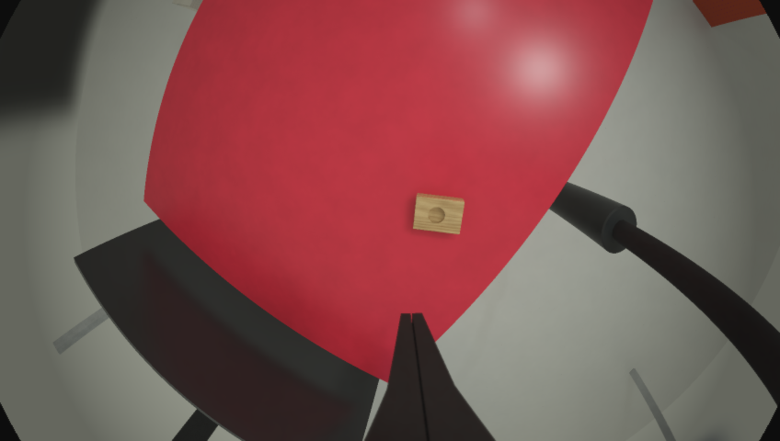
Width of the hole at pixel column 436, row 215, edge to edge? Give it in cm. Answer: ~2.6 cm.
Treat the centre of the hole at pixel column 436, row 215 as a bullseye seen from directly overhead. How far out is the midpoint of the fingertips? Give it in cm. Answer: ~1.7 cm.
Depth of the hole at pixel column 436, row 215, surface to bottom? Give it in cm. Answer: ~1.0 cm.
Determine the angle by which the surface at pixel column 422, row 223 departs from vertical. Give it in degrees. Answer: ~90°.
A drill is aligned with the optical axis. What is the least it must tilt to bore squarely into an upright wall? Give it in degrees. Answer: ~70°.
